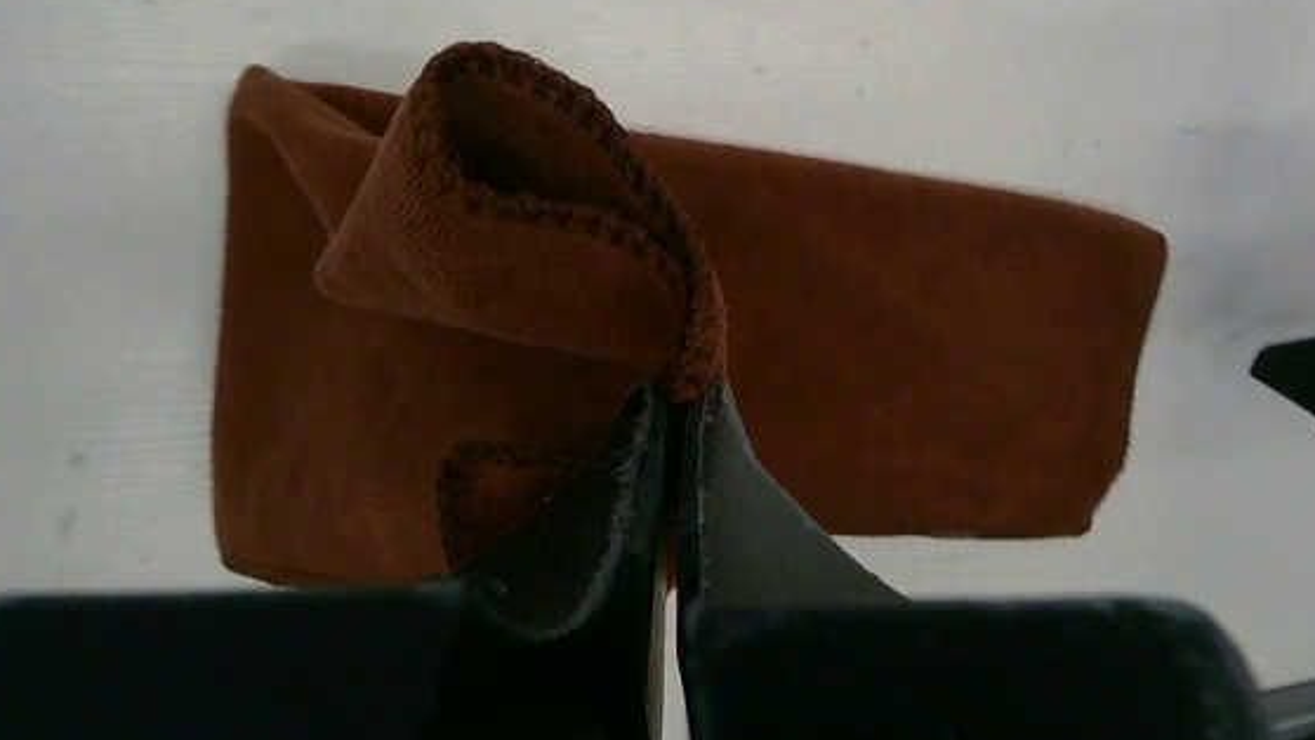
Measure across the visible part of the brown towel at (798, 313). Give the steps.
Physical size ≈ 36.1 cm
Endpoints: (222, 313), (1148, 313)
Size in pixels = 1148 - 222 = 926 px
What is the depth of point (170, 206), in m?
0.296
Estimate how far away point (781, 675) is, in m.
0.032
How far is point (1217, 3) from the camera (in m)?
0.399
